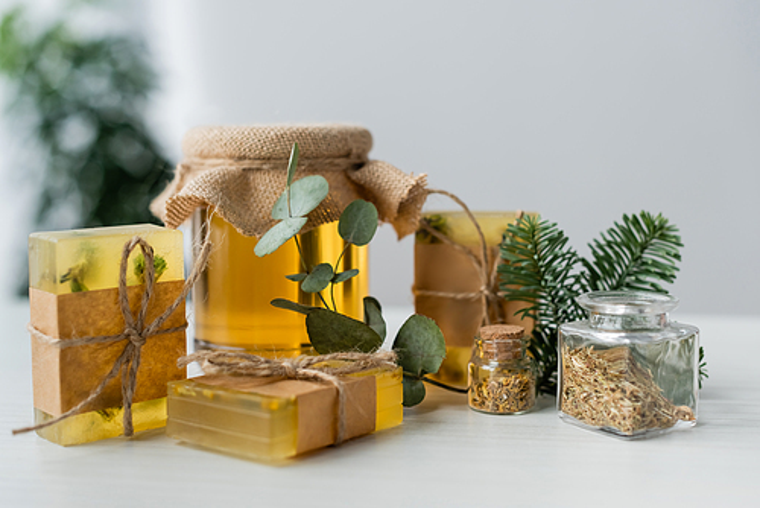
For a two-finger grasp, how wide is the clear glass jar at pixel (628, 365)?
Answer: 0.058 meters
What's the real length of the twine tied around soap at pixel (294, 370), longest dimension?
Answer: 0.083 meters
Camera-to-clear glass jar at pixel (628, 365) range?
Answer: 0.443 meters
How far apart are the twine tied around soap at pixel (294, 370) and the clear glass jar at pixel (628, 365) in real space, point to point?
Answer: 0.128 meters
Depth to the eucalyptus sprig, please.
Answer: 0.482 meters
